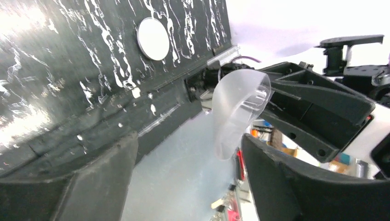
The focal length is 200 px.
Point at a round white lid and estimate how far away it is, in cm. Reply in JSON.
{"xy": [153, 32], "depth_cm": 43.4}
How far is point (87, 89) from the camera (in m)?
0.329
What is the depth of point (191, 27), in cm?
55.2
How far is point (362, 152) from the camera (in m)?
0.198
